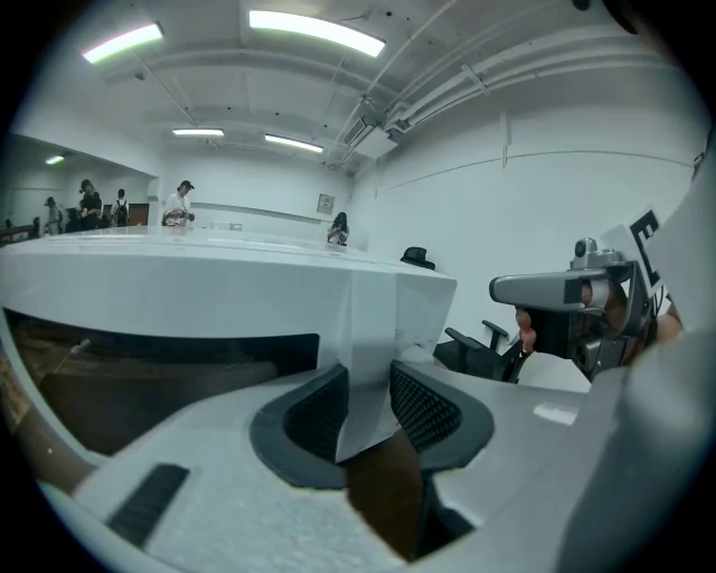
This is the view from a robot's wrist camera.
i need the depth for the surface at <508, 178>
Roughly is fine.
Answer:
Close to 1.1 meters.
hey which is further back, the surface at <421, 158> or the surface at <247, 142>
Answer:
Looks like the surface at <247, 142>.
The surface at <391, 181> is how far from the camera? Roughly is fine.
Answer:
2.9 meters or so.
